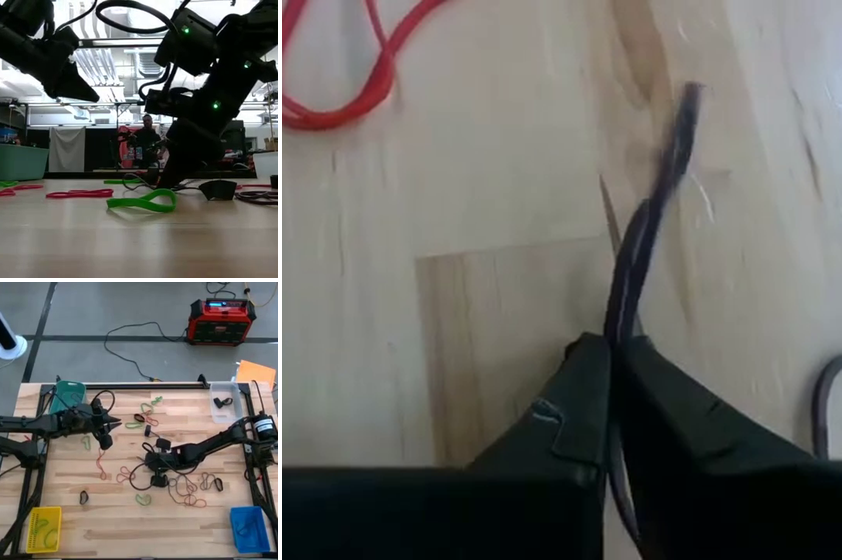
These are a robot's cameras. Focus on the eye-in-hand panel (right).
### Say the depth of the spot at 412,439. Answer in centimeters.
7.9cm

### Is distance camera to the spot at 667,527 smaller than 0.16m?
Yep

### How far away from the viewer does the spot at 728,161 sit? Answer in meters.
0.095m

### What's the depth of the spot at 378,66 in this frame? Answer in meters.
0.088m

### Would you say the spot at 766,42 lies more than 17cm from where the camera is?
Nope

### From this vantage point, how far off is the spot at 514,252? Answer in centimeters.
8.6cm

